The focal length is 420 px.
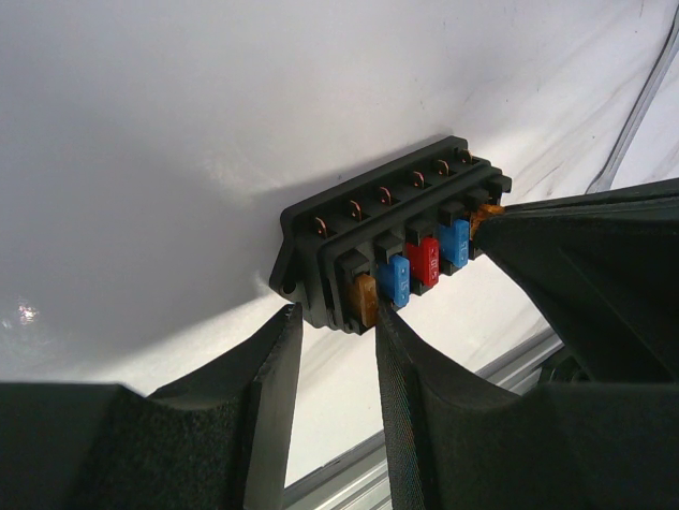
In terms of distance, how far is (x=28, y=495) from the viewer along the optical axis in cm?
2.9

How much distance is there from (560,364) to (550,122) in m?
0.245

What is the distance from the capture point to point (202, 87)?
119 mm

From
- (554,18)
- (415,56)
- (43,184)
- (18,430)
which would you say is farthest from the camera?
(554,18)

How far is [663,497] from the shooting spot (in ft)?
0.097

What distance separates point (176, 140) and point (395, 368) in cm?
8.8

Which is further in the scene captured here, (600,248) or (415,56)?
(415,56)

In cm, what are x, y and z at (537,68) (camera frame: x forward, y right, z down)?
(21.4, 10.2, -9.5)

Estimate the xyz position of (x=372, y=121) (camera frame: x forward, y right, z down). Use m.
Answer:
(0.162, 0.013, -0.051)

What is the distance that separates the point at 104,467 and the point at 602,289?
0.457 feet

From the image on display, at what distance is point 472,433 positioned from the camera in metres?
0.048

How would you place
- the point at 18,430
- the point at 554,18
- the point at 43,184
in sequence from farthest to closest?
1. the point at 554,18
2. the point at 43,184
3. the point at 18,430

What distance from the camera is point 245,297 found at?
15.6cm

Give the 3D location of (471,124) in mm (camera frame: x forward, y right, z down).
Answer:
(198, 62, -62)

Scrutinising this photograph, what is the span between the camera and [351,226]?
0.149 meters

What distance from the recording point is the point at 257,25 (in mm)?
122

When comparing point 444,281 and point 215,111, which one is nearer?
point 215,111

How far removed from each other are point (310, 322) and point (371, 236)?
4.8cm

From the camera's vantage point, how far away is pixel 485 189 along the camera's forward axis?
6.79 inches

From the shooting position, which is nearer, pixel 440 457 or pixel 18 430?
pixel 18 430

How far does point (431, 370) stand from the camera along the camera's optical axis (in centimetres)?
8.7

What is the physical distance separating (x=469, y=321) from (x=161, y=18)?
0.762 feet

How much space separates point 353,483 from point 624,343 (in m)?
0.181
